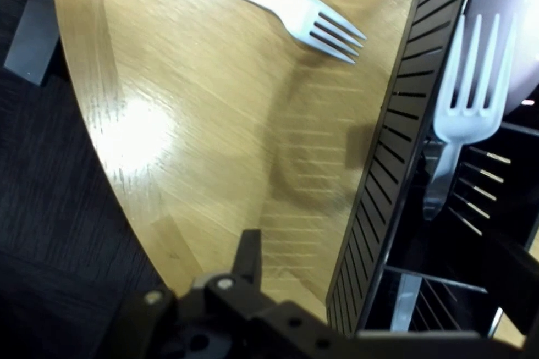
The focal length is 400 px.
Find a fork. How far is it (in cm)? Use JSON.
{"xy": [466, 125], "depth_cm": 17.5}
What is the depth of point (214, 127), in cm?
26.8
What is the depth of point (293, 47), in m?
0.254
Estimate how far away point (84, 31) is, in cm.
25.0
